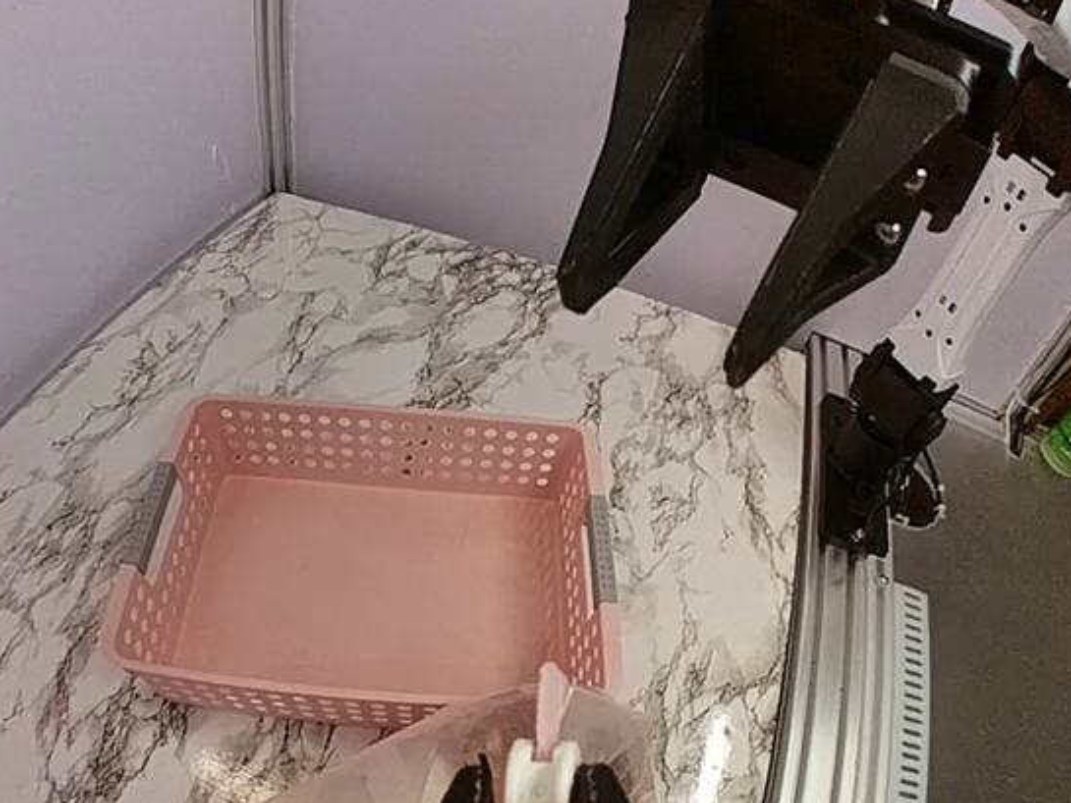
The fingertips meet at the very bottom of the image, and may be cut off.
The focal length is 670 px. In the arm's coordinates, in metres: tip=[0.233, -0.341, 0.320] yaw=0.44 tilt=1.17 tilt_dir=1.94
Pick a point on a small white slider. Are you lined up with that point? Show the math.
Small white slider: at (535, 784)
Going straight down, the gripper lands at: (535, 791)
Offset right in the picture ≈ -0.002 m
Offset up in the picture ≈ -0.001 m
Picture right, in the arm's axes = (cos(yaw), sin(yaw)) = (cos(0.44), sin(0.44)) = (0.905, 0.426)
Picture up, in the arm's axes = (-sin(yaw), cos(yaw)) = (-0.426, 0.905)
Move = offset right · picture right + offset up · picture up = -0.002 · (0.905, 0.426) + (-0.001) · (-0.426, 0.905) = (-0.001, -0.002) m
Goal = tip + move = (0.233, -0.341) + (-0.001, -0.002) = (0.232, -0.343) m
Length of the move = √((-0.001)² + (-0.002)²) = 0.002 m
Lined up (within 0.02 m)? 0.002 < 0.02, so yes
